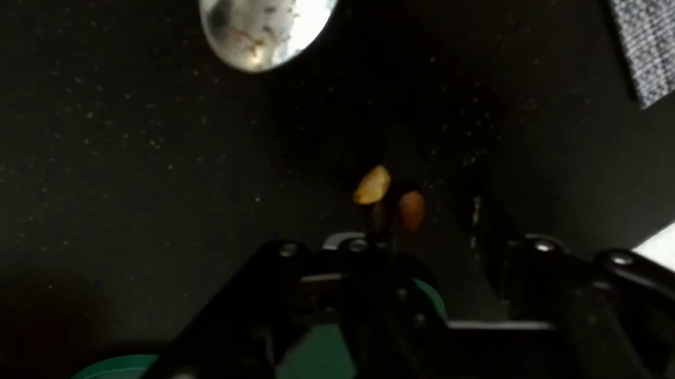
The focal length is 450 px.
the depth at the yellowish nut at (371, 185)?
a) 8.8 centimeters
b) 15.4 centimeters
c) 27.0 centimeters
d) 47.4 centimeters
b

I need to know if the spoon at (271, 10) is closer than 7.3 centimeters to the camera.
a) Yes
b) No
b

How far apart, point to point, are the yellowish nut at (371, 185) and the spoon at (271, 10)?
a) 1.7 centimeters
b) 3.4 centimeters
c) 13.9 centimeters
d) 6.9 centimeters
d

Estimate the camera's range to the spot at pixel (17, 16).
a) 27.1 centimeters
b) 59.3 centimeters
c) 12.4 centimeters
c

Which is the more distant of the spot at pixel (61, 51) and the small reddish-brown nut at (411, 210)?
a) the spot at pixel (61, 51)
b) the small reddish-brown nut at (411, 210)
b

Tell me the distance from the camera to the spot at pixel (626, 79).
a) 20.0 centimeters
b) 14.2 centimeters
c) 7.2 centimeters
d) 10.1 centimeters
b

